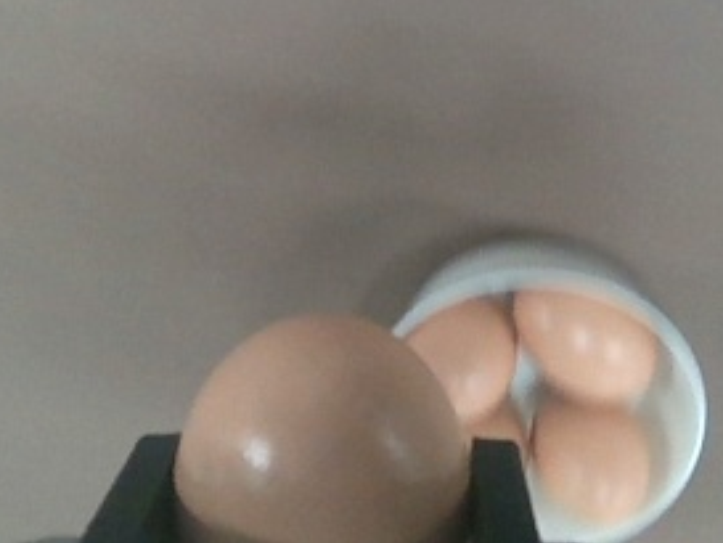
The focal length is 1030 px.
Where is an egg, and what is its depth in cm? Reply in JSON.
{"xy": [321, 454], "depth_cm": 13.2}
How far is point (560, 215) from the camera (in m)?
0.382
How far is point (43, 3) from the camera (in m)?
0.366
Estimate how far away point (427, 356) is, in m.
0.350
